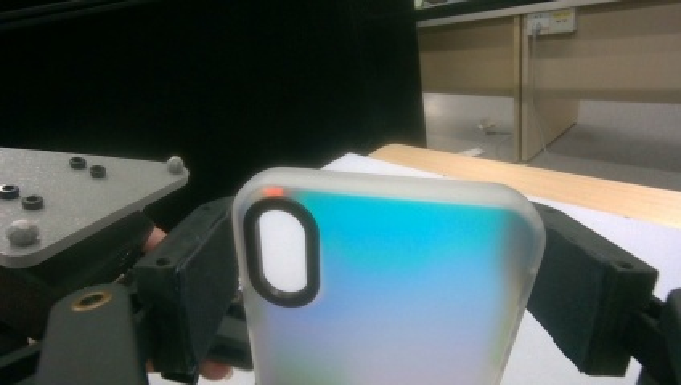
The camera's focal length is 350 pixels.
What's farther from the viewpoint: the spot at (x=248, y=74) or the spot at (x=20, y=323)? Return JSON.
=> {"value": "spot at (x=248, y=74)"}
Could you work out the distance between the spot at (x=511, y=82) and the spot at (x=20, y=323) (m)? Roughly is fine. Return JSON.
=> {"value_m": 1.80}
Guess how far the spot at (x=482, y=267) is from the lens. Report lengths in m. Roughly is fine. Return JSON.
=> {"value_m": 0.08}
